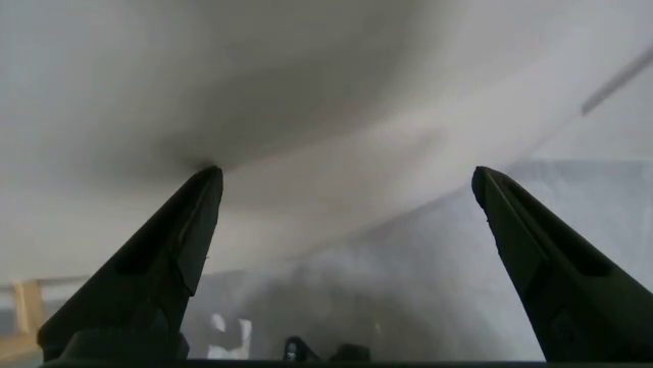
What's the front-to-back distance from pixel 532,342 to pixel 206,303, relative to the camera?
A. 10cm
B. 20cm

B

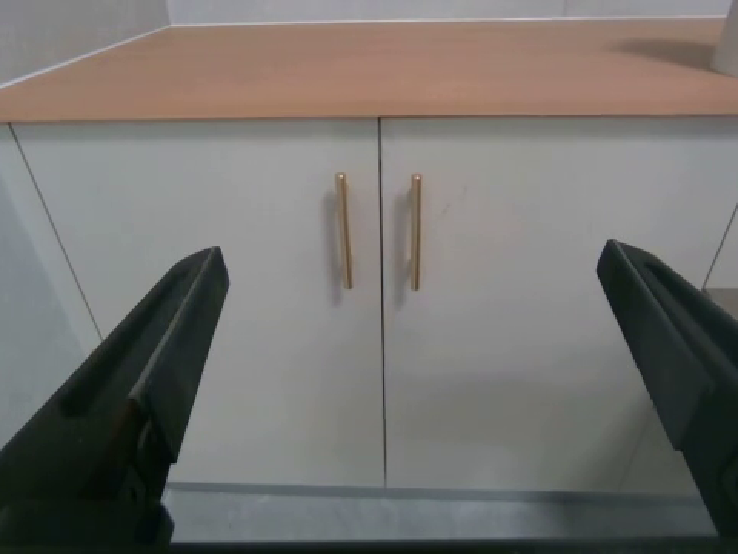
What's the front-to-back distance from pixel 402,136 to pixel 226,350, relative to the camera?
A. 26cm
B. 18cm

B

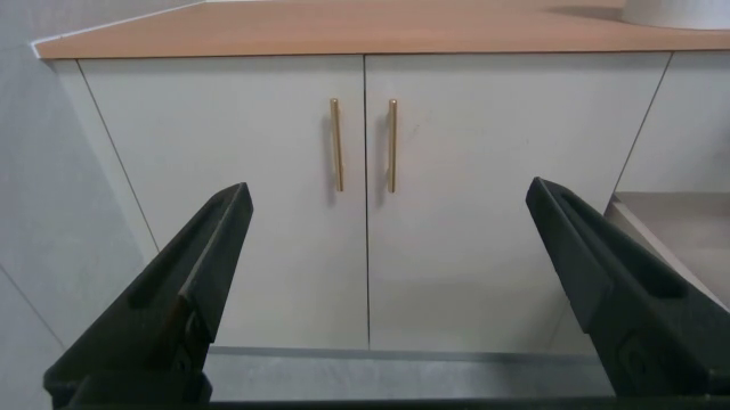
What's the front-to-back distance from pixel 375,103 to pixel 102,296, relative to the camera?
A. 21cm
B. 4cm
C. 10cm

C

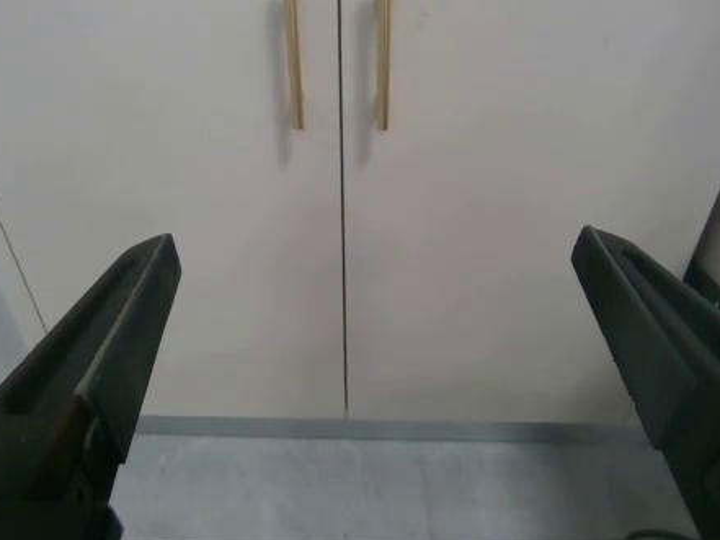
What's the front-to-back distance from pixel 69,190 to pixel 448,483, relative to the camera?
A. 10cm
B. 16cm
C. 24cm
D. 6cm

C

